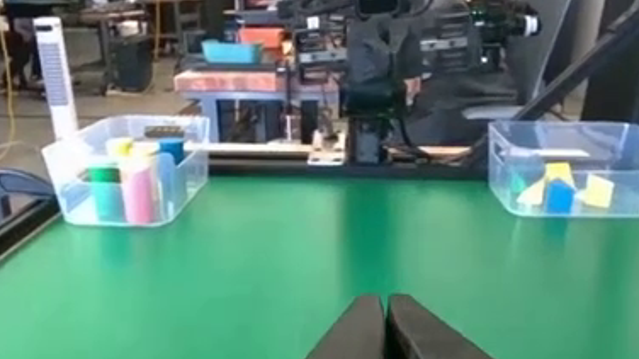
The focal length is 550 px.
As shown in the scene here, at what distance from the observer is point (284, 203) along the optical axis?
673mm

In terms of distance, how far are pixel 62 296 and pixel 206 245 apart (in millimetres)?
143

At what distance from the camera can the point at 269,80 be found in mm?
1776

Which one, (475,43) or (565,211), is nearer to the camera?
(475,43)

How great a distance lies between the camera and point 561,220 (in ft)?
2.00

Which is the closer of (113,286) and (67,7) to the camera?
(113,286)

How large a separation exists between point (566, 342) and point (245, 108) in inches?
63.96

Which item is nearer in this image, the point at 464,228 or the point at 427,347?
the point at 427,347

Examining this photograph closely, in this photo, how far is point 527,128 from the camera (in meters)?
0.72

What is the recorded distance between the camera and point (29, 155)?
3580 millimetres

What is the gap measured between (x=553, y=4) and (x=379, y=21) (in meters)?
1.58

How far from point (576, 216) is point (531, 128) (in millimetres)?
149

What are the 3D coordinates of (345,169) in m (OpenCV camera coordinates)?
(0.037, -0.012, 0.759)

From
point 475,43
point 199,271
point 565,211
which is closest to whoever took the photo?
point 199,271

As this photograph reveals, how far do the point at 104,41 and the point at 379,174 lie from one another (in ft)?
15.80

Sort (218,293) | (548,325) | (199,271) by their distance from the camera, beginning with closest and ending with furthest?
(548,325) → (218,293) → (199,271)

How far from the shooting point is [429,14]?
0.57 meters

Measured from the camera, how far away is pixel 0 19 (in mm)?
4662

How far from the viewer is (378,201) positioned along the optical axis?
0.68 m

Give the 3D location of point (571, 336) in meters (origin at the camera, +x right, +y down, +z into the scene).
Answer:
(0.191, 0.118, 0.402)

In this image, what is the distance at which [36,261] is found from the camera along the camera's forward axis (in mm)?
535

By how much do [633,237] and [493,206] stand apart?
15.3 centimetres

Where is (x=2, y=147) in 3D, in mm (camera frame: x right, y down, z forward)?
(-2094, -206, 3722)
